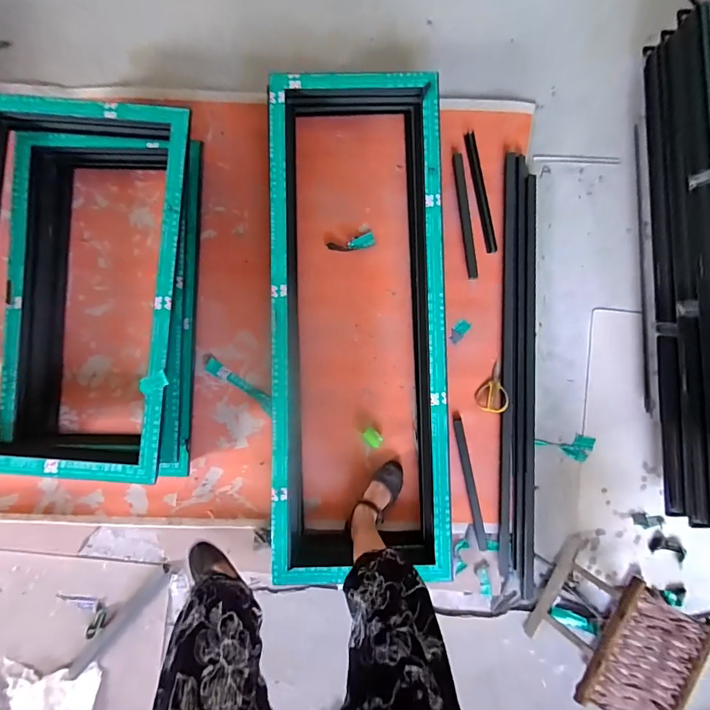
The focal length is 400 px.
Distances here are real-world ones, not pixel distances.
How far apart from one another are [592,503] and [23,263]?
1845 millimetres

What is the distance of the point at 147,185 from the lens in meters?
1.277

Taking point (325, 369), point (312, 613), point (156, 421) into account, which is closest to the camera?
point (156, 421)

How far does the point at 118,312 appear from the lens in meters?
1.224

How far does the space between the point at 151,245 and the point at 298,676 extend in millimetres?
1422

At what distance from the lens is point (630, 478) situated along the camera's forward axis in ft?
4.148

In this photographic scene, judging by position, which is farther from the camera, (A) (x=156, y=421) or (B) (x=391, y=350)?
(B) (x=391, y=350)

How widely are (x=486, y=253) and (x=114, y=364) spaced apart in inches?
47.82

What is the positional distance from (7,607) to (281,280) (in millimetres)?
1298

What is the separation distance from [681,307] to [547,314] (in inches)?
13.75

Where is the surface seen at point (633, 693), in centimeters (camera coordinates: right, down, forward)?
(66.4, 80.6, 94.5)

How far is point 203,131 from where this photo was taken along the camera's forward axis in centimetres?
124.5

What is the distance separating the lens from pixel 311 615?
131.9 cm

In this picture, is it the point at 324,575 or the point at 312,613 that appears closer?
the point at 324,575

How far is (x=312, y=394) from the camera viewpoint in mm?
1193

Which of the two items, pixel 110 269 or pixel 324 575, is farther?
pixel 110 269

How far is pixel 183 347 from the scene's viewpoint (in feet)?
3.654

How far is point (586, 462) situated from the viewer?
4.154 feet

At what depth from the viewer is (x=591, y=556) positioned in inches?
50.05

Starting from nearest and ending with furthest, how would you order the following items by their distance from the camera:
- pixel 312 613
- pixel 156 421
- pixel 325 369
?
pixel 156 421, pixel 325 369, pixel 312 613

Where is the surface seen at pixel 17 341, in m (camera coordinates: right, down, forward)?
(-0.938, -0.038, 1.103)

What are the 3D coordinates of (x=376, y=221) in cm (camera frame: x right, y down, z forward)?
(7.0, -42.7, 126.8)

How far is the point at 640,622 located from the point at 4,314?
1.825 meters
